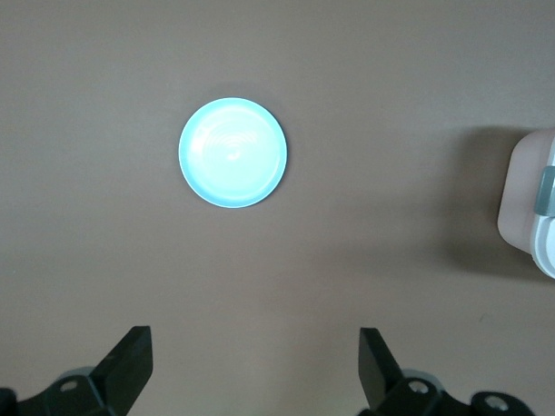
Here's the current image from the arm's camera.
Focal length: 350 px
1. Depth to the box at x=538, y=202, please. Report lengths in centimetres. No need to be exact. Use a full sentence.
The camera sees the box at x=538, y=202 at a depth of 46 centimetres.
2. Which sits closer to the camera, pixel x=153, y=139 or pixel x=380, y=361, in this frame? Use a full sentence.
Between pixel x=380, y=361 and pixel x=153, y=139, the nearer to the camera turns out to be pixel x=380, y=361.
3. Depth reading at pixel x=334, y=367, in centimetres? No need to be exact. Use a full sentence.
Pixel x=334, y=367 lies at roughly 66 centimetres from the camera.
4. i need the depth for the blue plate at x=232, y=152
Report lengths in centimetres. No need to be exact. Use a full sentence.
The image puts the blue plate at x=232, y=152 at a depth of 61 centimetres.
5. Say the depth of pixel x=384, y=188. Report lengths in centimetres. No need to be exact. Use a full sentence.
The distance between the camera and pixel x=384, y=188 comes out to 61 centimetres.
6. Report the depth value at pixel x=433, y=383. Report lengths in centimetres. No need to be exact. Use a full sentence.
Judging by eye, pixel x=433, y=383 is 11 centimetres from the camera.
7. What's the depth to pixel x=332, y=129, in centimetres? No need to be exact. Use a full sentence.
Pixel x=332, y=129 lies at roughly 60 centimetres from the camera.
